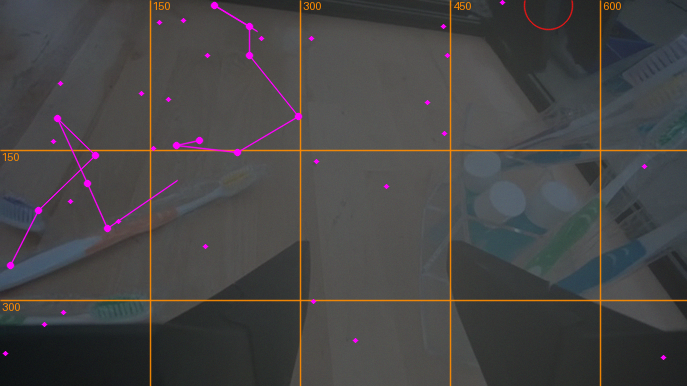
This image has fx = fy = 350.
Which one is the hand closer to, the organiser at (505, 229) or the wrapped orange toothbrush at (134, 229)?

organiser

